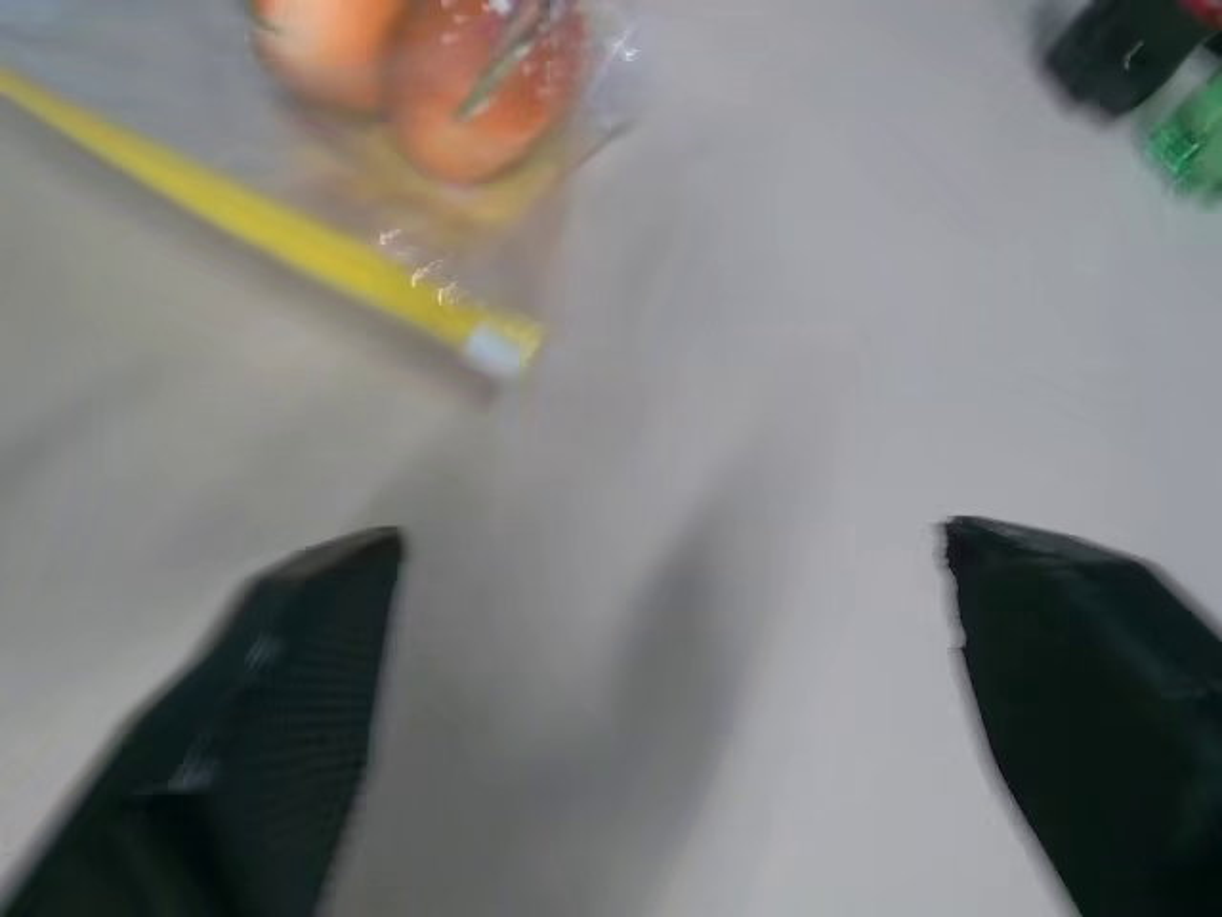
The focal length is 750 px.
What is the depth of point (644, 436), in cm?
17.9
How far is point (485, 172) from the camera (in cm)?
20.1
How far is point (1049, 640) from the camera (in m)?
0.072
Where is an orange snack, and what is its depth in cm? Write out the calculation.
Location: (325, 46)
Opposite edges: (262, 56), (384, 56)
Size in pixels = 384 − 262 = 122 px
Physical size ≈ 3.1 cm
Distance from the camera = focal length × physical size / size in pixels = 750 × 3.1 / 122 = 19.1 cm
